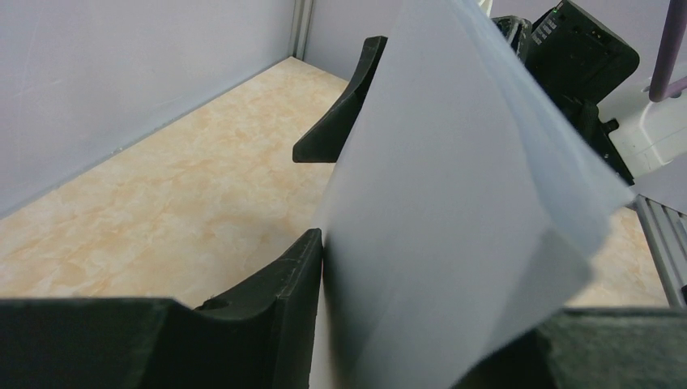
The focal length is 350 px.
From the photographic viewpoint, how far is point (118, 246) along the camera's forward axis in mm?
331

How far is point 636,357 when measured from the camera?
30 millimetres

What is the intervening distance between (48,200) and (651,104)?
1.757 ft

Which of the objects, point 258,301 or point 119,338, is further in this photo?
point 258,301

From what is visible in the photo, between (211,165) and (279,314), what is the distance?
1.330 feet

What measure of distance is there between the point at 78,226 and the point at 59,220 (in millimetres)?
18

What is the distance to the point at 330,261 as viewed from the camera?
0.416 feet

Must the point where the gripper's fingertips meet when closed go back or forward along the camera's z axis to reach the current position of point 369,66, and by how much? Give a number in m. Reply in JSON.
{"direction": "forward", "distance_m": 0.122}

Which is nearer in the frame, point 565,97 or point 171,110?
point 565,97

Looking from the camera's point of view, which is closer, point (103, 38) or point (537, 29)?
point (537, 29)

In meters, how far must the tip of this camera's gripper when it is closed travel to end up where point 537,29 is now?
0.225

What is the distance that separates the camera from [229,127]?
0.498 meters

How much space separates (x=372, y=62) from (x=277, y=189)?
8.67 inches

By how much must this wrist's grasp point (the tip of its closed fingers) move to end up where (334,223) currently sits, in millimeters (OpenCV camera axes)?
(-5, -8, -14)

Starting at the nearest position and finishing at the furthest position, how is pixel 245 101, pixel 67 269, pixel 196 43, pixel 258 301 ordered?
1. pixel 258 301
2. pixel 67 269
3. pixel 196 43
4. pixel 245 101

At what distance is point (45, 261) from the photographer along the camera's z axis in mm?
304

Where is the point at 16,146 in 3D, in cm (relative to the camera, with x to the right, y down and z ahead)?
(-31.2, -4.5, 32.5)

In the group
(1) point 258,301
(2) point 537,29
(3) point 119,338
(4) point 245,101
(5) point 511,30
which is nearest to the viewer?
(3) point 119,338

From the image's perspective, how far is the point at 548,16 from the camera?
0.250 metres

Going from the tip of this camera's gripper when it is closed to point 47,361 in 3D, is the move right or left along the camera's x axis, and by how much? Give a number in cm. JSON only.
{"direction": "left", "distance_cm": 2.6}

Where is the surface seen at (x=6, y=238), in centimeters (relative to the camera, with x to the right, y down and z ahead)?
(-30.6, 3.9, 30.9)

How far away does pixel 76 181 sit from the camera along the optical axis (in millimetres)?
369

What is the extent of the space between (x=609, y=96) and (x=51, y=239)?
1.652ft

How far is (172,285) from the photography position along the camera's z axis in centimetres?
31.8

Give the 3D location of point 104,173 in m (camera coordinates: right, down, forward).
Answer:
(-0.272, -0.023, 0.386)

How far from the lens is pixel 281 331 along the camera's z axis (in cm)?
6.7

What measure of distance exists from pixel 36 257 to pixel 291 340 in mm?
348
